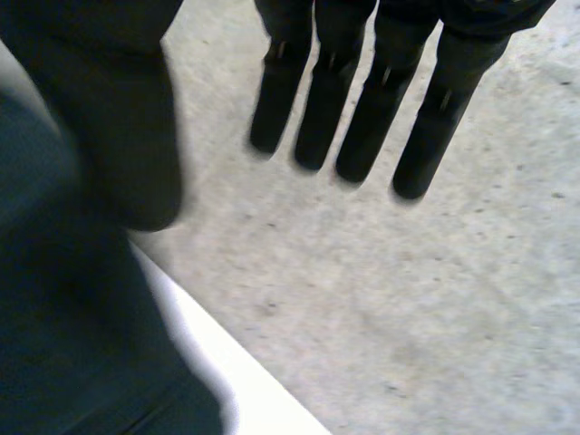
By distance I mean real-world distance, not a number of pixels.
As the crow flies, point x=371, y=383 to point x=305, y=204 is 11 inches.
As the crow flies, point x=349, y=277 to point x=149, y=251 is 13 inches.
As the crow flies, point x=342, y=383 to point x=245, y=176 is 13 inches.
